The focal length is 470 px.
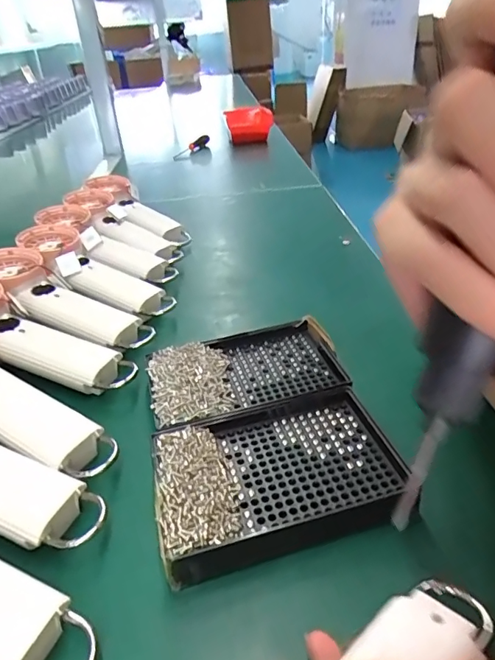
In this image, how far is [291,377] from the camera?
1.120ft

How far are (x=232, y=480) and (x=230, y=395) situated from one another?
7.3 cm

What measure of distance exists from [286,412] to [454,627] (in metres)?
0.153

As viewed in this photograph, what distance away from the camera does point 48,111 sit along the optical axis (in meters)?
1.847

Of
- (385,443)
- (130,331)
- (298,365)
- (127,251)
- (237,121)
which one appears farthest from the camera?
(237,121)

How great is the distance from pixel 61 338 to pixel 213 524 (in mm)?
210

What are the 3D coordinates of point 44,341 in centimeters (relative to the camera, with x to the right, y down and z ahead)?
(-15.9, 0.9, 36.8)

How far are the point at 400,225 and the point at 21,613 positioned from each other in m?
0.226

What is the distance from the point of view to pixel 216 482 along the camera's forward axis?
0.260m

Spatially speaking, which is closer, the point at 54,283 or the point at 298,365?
the point at 298,365

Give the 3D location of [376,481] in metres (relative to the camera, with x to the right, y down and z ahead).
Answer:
(0.072, 0.084, 0.261)

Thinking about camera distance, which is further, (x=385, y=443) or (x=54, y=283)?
(x=54, y=283)

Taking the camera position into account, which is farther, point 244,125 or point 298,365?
point 244,125

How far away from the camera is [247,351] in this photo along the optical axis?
0.372 m

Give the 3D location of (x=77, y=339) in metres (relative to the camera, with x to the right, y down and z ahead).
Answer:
(-0.136, 0.007, 0.377)

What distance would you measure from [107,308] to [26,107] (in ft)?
5.457

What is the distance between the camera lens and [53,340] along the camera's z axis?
0.370 meters

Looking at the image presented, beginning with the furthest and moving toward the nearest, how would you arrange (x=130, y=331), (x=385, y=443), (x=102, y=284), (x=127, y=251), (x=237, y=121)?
(x=237, y=121), (x=127, y=251), (x=102, y=284), (x=130, y=331), (x=385, y=443)

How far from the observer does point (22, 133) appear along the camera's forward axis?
1624 millimetres

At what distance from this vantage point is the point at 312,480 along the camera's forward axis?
264 mm

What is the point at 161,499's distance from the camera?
248mm

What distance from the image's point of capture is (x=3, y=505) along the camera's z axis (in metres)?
0.249

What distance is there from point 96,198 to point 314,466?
48.6 cm
